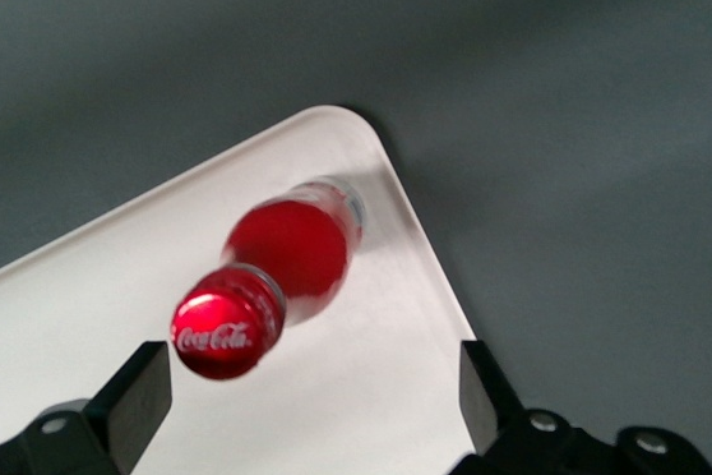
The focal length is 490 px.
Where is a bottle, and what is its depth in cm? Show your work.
Location: (287, 252)
Opposite edges: (228, 236), (309, 317)
Apparent size = sqrt((309 - 228)**2 + (317 - 236)**2) = 115 px
Real size ~ 4.2 cm
Depth = focal length * real size / apparent size = 490 * 4.2 / 115 = 17.9 cm
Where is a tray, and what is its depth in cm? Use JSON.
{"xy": [350, 405], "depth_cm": 31.3}
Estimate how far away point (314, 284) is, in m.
0.178
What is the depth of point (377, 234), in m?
0.301
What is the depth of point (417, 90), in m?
0.293
